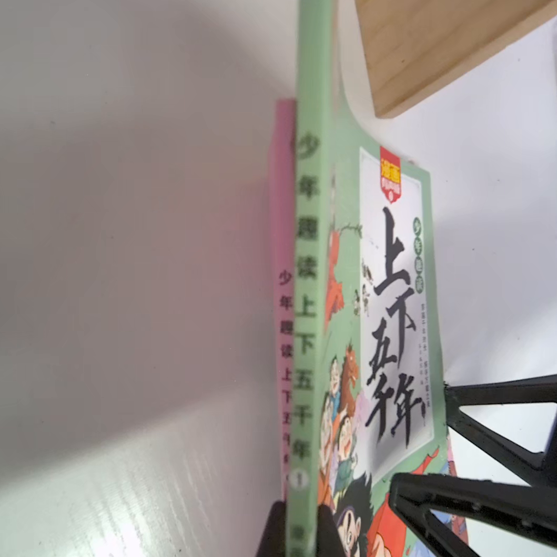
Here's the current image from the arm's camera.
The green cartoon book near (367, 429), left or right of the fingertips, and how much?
right 3.0 cm
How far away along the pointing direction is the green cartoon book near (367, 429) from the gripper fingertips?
5.3 cm
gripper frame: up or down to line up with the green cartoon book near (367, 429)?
down
